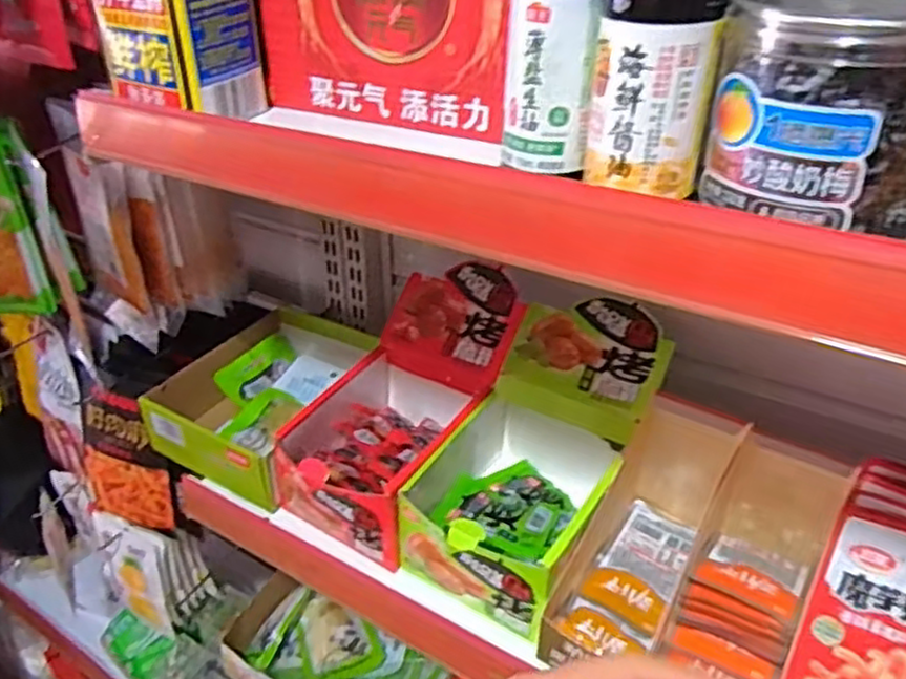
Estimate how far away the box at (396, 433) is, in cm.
67.0
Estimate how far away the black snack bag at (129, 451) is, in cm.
83.5
